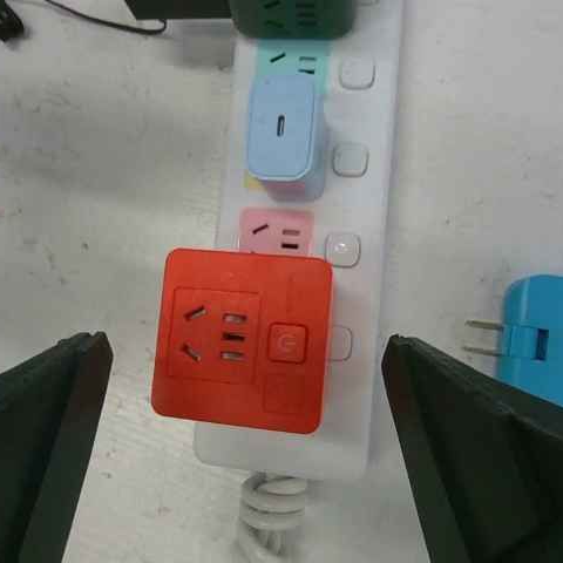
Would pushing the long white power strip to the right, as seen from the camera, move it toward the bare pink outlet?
No
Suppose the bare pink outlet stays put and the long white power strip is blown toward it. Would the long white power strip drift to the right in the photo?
No
